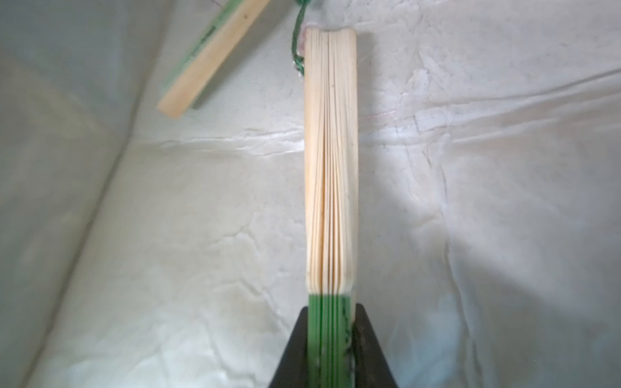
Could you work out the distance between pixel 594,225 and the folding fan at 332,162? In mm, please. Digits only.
106
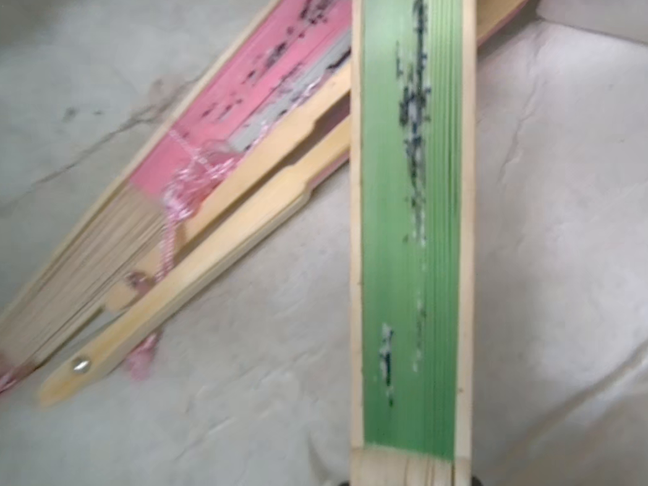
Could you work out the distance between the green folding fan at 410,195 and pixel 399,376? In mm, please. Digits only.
33
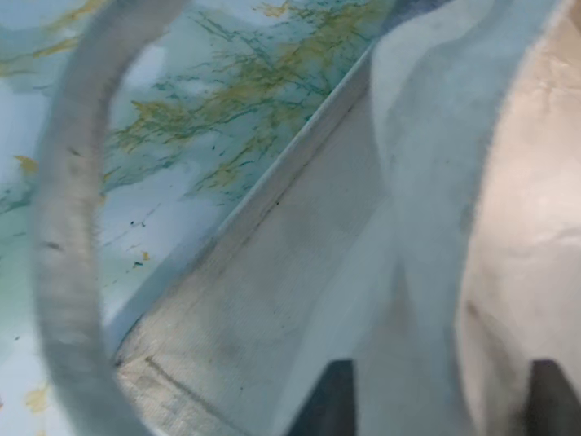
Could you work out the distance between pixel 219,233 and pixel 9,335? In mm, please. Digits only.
67
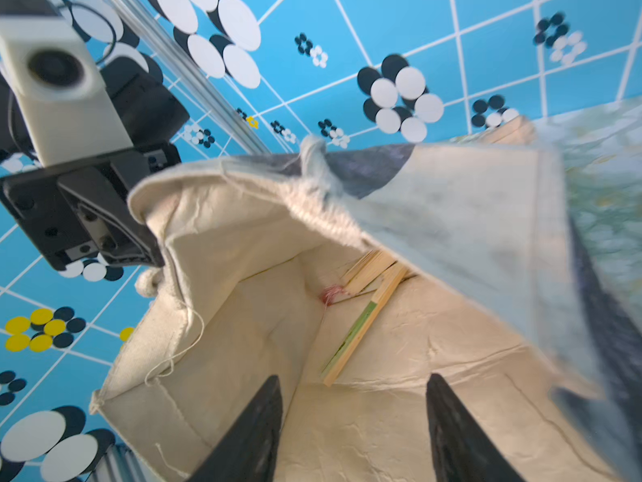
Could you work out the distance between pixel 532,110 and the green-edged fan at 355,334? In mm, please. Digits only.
436
